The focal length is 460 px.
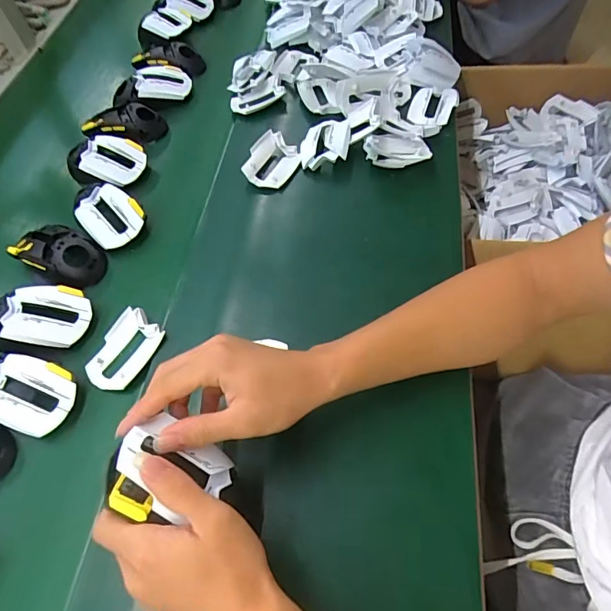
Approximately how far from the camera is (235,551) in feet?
0.936

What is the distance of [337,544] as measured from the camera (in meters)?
0.361

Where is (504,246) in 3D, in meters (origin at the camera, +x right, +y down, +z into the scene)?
(0.235, -0.070, 0.540)

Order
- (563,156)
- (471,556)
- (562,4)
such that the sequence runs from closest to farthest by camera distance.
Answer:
(471,556)
(563,156)
(562,4)

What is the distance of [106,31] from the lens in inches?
35.11

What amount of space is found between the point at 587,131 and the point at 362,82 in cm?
39.0

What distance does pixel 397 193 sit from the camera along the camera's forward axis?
1.780ft

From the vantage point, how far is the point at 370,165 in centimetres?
55.2

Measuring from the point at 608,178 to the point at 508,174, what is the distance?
0.137m

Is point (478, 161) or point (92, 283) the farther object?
point (478, 161)

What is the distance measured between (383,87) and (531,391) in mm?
427

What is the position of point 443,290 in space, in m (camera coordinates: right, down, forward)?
(0.121, -0.013, 0.402)

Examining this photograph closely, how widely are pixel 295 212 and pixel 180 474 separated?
31.5 cm

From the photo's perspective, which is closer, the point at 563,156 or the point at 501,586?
the point at 501,586

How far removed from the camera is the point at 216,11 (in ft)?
2.709

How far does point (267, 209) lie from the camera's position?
53.1 cm

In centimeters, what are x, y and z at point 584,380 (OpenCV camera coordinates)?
(31.0, 8.3, 51.3)

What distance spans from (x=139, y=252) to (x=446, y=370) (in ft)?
1.175

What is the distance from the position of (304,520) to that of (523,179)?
1.845 feet

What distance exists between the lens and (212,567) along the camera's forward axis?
0.277 meters

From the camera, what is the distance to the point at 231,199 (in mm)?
543

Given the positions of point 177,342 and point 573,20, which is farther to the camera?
point 573,20

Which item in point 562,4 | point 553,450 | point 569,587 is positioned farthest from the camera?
point 562,4
